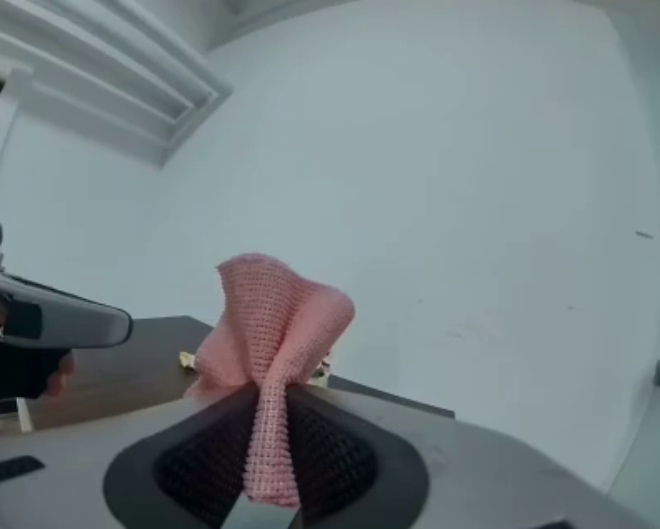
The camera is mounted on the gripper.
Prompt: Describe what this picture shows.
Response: A gripper with dark, textured fingers holds up a pink knitted cloth in front of a plain pale wall, with a dark flat surface behind it and part of another device at the left edge.

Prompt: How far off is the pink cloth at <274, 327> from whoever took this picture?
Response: 11.6 centimeters

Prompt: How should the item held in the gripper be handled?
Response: Hold it firmly enough that it doesn't slip, and avoid snagging or pulling its loose weave.

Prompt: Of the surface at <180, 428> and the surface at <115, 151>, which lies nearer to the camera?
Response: the surface at <180, 428>

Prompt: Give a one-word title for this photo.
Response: Grip

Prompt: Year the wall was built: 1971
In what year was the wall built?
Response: It was built in 1971.

